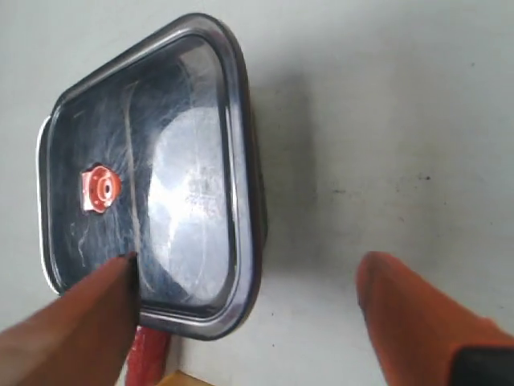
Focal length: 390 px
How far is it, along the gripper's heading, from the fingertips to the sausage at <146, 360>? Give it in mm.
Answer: 143 mm
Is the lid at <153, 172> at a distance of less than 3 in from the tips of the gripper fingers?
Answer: no
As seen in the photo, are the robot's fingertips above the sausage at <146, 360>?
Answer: yes
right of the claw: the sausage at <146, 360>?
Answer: no
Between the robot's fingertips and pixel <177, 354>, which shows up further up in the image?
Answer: the robot's fingertips
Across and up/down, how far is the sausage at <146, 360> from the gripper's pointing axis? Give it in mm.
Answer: left 84 mm / down 173 mm
